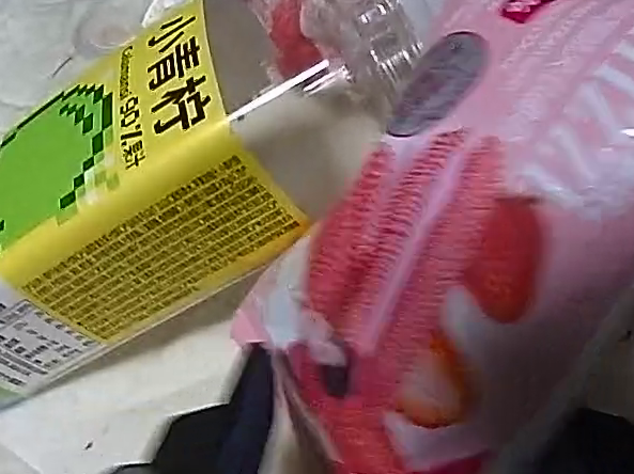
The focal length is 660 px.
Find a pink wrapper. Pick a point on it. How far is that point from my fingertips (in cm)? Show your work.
Where the fingertips would meet: pixel (392, 367), depth ≈ 13.1 cm
Pink wrapper: pixel (504, 215), depth ≈ 8.5 cm
Forward = object depth - fingertip depth = 8.5 - 13.1 = -4.6 cm
Right of the fingertips ≈ 1.5 cm
Down from the fingertips ≈ -3.2 cm
Straight-line distance = sqrt(forward^2 + right^2 + down^2) = sqrt((-4.6)^2 + 1.5^2 + (-3.2)^2) = 5.8 cm
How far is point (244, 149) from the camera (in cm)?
11.5
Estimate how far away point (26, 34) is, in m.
0.289
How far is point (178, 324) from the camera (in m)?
0.160
